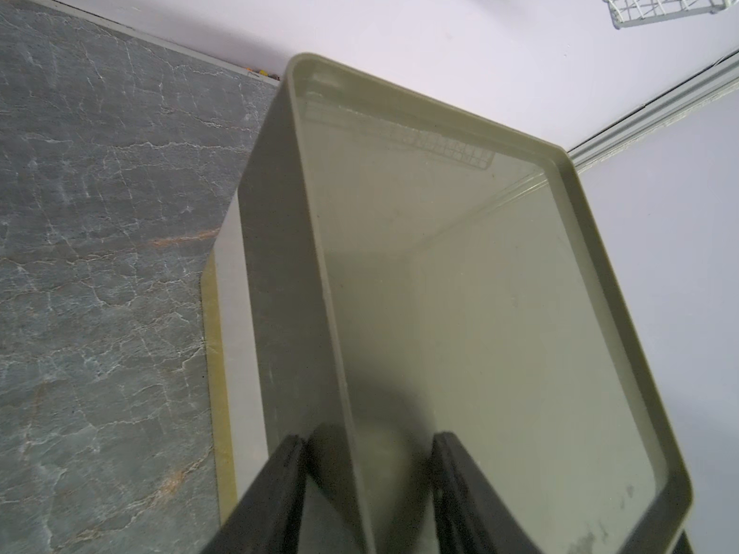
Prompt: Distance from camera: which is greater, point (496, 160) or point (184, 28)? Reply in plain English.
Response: Point (184, 28), I'd say.

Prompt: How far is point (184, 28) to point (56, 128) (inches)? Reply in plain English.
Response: They're about 6.3 inches apart.

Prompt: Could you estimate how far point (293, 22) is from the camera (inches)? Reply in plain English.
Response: Depth: 13.2 inches.

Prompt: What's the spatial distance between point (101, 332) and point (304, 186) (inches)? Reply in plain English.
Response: ~8.7 inches

